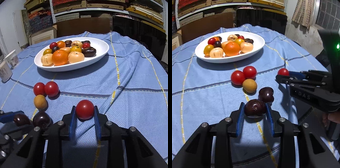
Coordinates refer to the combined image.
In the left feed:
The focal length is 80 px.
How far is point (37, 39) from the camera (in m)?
1.056
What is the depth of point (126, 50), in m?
0.270
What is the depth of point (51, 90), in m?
0.139
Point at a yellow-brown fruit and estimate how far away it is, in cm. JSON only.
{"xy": [40, 101], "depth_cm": 12.4}
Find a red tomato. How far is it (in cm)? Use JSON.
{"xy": [84, 109], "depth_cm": 10.6}
